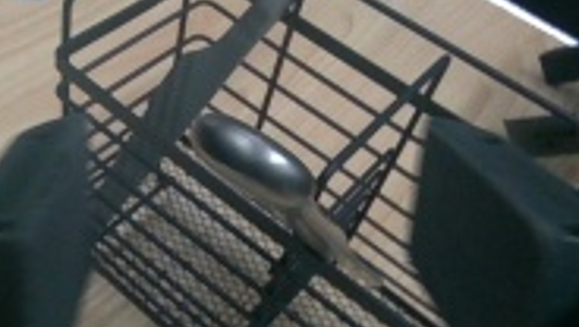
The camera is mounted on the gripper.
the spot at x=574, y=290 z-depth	8 cm
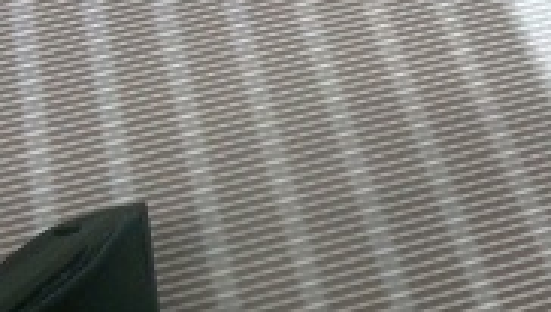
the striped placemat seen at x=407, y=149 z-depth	11 cm
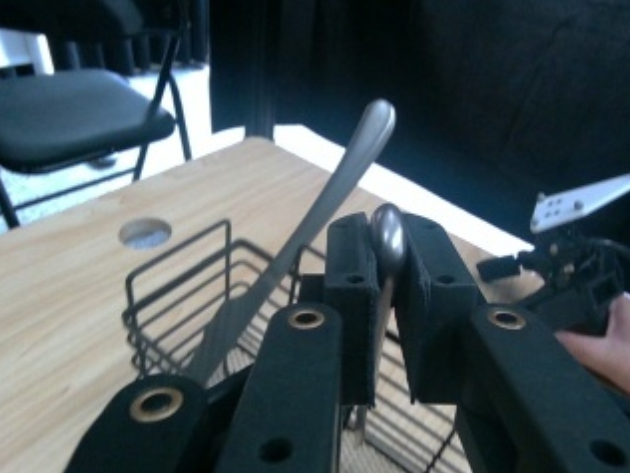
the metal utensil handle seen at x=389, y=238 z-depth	9 cm
